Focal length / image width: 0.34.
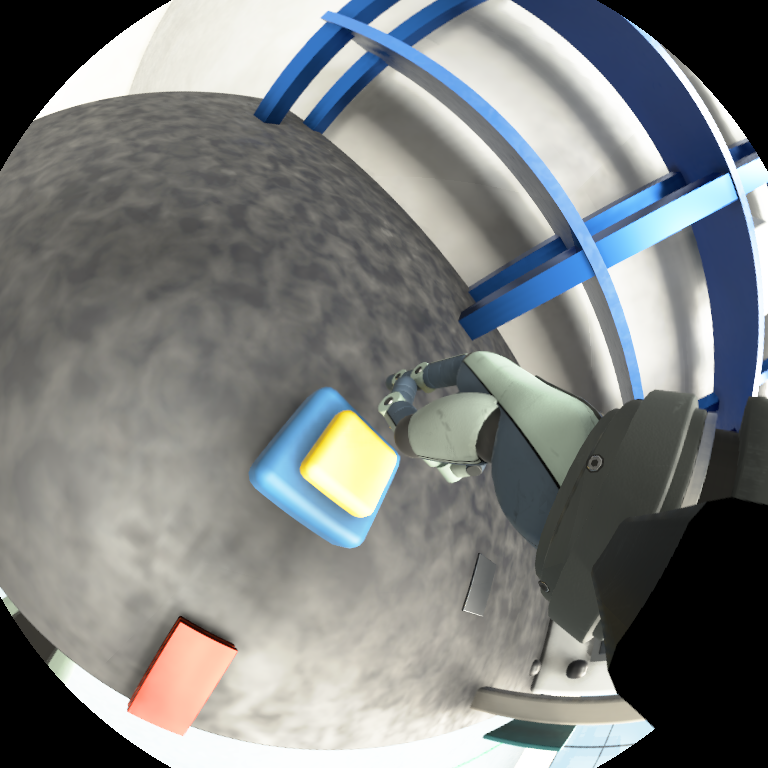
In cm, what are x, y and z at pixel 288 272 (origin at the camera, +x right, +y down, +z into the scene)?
(-11.9, -13.8, 29.4)

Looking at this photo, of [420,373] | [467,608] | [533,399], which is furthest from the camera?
[467,608]

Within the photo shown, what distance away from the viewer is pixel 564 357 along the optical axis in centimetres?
86.6

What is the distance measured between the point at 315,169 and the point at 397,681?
0.891 metres

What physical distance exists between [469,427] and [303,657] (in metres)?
0.257

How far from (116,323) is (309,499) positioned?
0.221 metres

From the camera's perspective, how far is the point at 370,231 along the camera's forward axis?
1.564 ft

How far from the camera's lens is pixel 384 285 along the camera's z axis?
42.8cm

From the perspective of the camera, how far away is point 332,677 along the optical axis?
0.137 meters

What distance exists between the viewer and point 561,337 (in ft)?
2.714

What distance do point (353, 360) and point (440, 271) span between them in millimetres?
464

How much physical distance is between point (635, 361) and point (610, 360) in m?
0.462

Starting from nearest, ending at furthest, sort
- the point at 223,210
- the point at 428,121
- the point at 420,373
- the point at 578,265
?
the point at 420,373 → the point at 223,210 → the point at 578,265 → the point at 428,121

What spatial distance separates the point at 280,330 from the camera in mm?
260

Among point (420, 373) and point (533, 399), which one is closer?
point (533, 399)

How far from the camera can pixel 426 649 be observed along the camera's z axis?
211 mm

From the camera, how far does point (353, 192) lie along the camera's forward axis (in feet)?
1.667

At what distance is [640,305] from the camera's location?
1.962 feet

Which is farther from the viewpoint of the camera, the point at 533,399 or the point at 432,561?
the point at 432,561

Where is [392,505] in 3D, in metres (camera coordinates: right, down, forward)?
(0.010, 0.136, 0.275)

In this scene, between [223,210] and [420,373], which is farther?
[223,210]

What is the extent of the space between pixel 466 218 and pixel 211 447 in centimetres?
90.3

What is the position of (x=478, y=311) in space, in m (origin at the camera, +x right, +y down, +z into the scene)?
(0.211, -0.162, 0.551)
